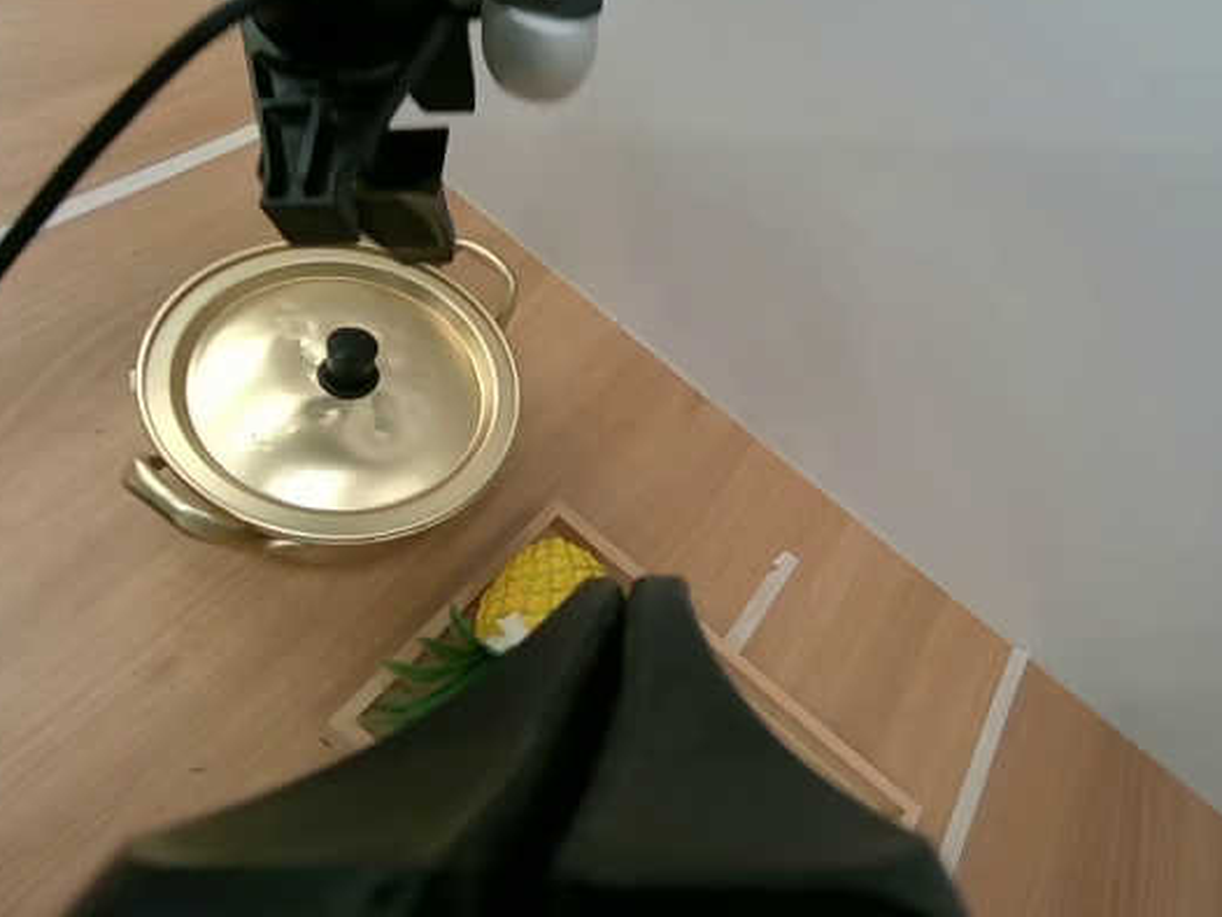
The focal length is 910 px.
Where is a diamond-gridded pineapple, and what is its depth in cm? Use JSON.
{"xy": [545, 573], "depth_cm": 42.8}
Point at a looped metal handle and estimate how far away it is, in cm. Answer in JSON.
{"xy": [478, 252], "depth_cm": 49.3}
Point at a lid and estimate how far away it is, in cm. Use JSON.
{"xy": [327, 387], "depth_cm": 42.1}
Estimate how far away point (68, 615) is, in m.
0.394
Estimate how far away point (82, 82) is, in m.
0.556
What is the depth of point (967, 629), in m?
0.588
